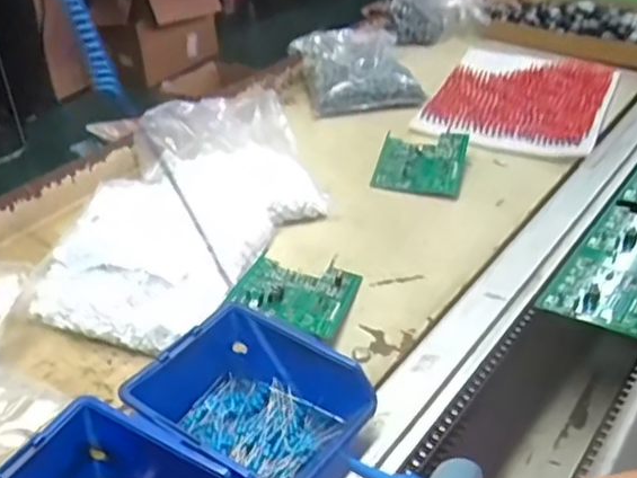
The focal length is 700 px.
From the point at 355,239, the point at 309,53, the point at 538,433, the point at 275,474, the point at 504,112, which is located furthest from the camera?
the point at 309,53

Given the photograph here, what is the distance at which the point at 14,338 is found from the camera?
1.823 ft

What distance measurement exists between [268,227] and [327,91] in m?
0.323

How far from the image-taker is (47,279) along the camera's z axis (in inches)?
24.05

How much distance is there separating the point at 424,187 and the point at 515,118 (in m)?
0.210

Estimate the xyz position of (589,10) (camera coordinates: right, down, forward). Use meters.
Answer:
(0.407, -0.343, 1.113)

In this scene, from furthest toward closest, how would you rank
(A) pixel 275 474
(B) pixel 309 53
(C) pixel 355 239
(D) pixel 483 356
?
(B) pixel 309 53, (C) pixel 355 239, (D) pixel 483 356, (A) pixel 275 474

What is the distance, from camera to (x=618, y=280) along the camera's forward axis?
2.047 ft

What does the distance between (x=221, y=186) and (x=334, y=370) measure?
0.326m

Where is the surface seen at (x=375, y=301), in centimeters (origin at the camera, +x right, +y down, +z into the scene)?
(5.1, 5.6, 62.3)

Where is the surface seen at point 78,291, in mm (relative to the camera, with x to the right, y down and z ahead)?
(-203, 44, 578)

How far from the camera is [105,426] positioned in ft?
1.389

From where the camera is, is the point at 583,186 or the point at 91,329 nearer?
the point at 91,329

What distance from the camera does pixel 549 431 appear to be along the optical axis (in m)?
0.613

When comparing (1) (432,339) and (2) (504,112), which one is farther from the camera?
(2) (504,112)

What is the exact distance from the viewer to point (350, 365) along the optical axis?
468 mm

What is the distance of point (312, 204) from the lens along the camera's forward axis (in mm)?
726

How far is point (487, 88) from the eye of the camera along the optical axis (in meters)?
1.014

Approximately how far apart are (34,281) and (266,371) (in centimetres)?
25.5

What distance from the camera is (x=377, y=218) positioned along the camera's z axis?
29.66 inches

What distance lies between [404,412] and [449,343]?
8.3cm

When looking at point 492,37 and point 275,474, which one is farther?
point 492,37

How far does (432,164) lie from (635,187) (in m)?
0.207
